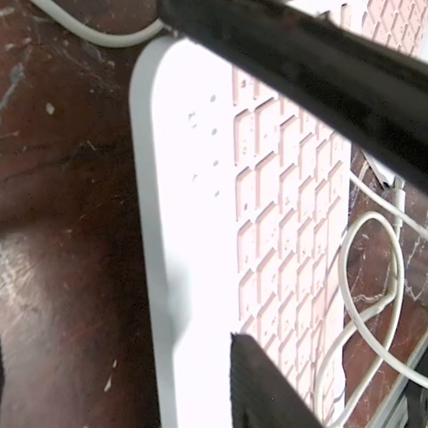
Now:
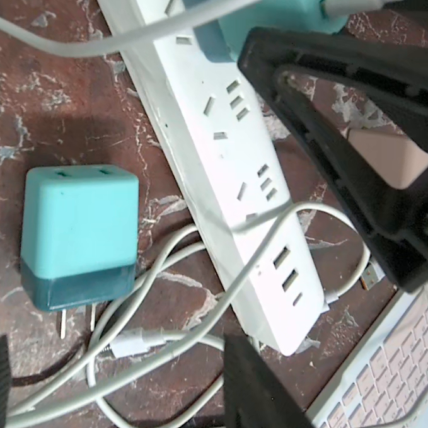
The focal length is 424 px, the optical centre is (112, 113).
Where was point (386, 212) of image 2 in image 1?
moved
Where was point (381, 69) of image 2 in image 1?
moved
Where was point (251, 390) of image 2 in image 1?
on the gripper
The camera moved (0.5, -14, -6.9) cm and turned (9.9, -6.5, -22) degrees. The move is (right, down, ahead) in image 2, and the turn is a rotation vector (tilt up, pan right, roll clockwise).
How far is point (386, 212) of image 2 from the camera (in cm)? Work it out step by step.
Match in image 1: it moved, so can't triangulate
Estimated depth ≈ 12.2 cm
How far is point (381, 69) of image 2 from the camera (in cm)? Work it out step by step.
Match in image 1: it moved, so can't triangulate
Estimated depth ≈ 10.7 cm
